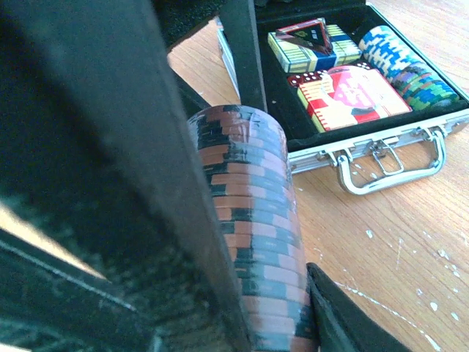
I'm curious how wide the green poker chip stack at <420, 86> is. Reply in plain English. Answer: The real width of the green poker chip stack at <420, 86> is roughly 0.049 m.
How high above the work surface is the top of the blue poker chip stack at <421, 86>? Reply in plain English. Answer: Measured up from the work surface, the highest point of the blue poker chip stack at <421, 86> is at 0.044 m.
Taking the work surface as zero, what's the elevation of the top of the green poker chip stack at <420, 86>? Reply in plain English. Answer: Measured up from the work surface, the highest point of the green poker chip stack at <420, 86> is at 0.045 m.
